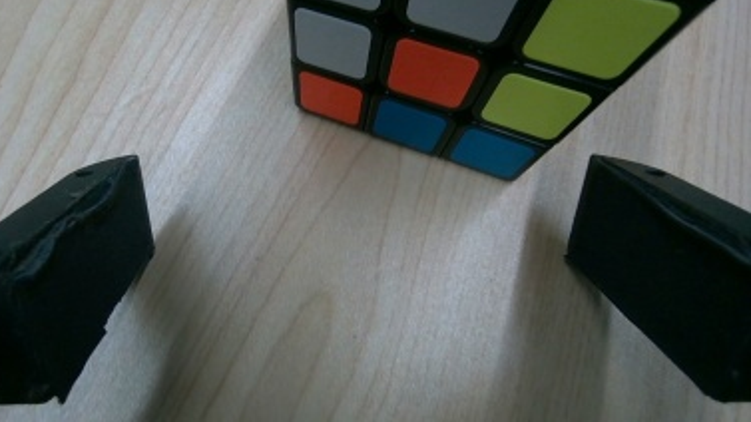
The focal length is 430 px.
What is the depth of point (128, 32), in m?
0.117
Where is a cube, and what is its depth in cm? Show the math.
Location: (463, 42)
Opposite edges: (291, 62), (644, 62)
Size in the image = 644 - 291 = 353 px
Real size: about 5.6 cm
Depth = focal length * real size / size in the image = 430 * 5.6 / 353 = 6.8 cm
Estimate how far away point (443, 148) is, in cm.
9.8
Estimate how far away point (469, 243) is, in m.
0.095
